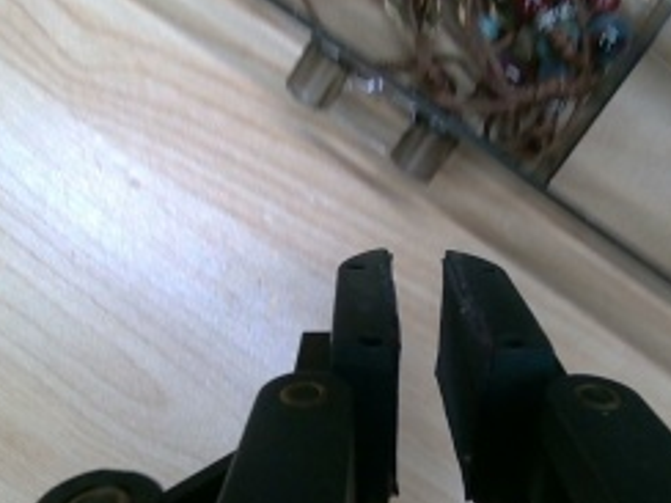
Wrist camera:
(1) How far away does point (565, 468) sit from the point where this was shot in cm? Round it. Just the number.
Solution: 6
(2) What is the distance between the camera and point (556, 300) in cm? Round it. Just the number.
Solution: 13
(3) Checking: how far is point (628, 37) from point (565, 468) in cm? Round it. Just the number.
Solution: 10
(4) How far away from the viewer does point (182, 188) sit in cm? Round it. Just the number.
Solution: 14
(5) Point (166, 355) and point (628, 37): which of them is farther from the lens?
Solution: point (166, 355)
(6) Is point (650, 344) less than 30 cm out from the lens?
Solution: yep
